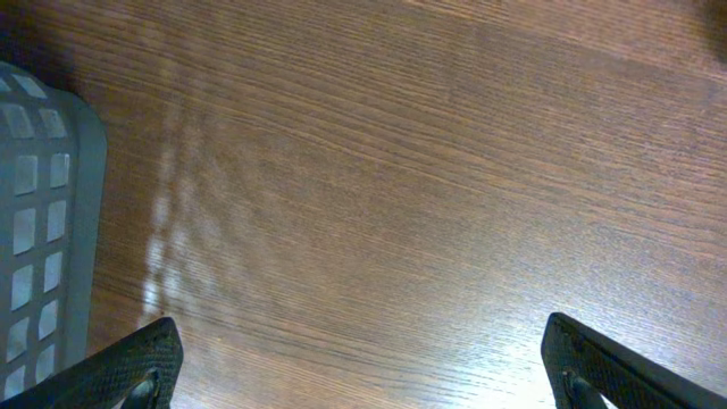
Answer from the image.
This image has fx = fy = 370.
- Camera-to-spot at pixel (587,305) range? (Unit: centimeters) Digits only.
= 26.4
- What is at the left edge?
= A grey plastic basket
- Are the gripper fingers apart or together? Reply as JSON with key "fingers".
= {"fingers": "apart"}
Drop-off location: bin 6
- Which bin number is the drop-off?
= Bin 6
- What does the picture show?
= A brown wood-grain surface with part of a grey plastic basket on the left and two dark gripper fingers at the bottom.
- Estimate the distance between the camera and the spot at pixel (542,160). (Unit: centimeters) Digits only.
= 24.9
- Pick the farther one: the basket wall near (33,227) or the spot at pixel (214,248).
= spot at pixel (214,248)
